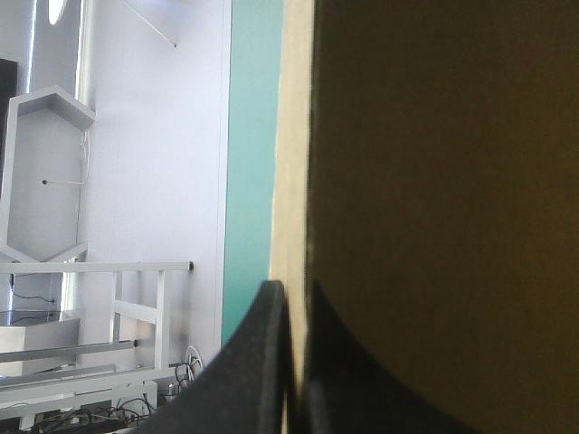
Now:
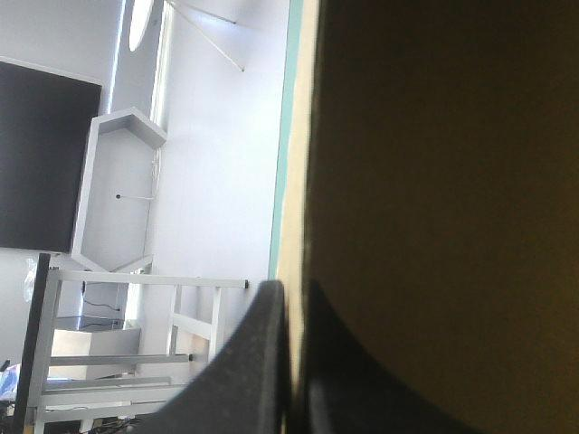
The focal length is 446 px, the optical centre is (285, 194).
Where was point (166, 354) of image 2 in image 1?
[110, 342]
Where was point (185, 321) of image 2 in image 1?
[128, 307]
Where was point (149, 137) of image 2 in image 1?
[76, 118]
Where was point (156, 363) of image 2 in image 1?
[98, 351]
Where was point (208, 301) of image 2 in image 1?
[151, 286]
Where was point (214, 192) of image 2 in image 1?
[152, 174]
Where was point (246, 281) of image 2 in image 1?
[191, 263]
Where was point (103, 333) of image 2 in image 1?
[38, 326]
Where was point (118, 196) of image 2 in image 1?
[44, 182]
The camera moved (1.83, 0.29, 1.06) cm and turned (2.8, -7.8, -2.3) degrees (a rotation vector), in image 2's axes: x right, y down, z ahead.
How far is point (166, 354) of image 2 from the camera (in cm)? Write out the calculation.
In image 1: (110, 342)
Lens distortion: small
Corrected for the turn = (110, 342) rotated by (-2.8, 7.8, 2.3) degrees = (169, 354)
Disparity in x = 169 − 166 = 3 px, too small to triangulate
Estimated depth ≈ 347.8 cm
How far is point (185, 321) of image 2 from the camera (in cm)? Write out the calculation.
In image 1: (128, 307)
Lens distortion: small
Corrected for the turn = (128, 307) rotated by (-2.8, 7.8, 2.3) degrees = (187, 321)
Disparity in x = 187 − 185 = 2 px, too small to triangulate
Estimated depth ≈ 325.1 cm
